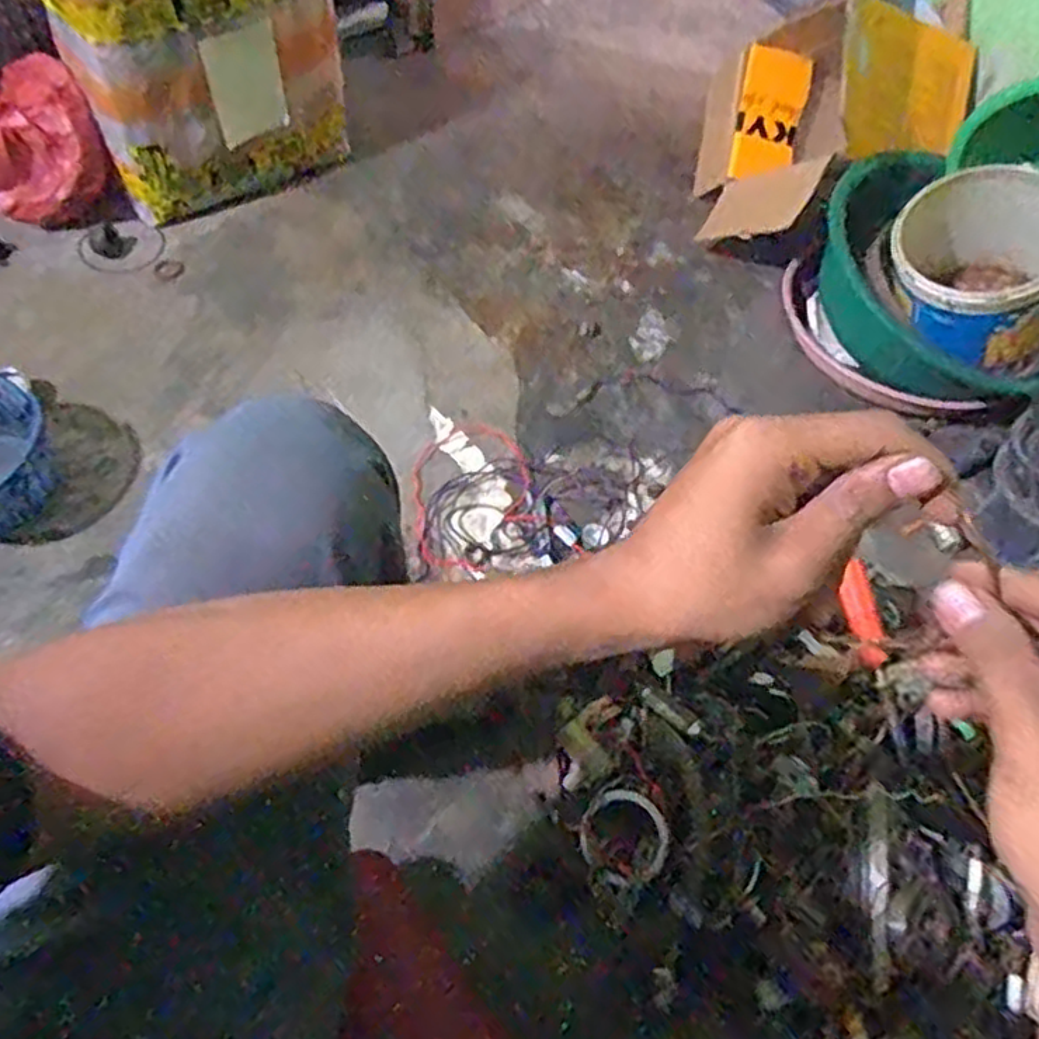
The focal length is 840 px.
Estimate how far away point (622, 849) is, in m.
0.770
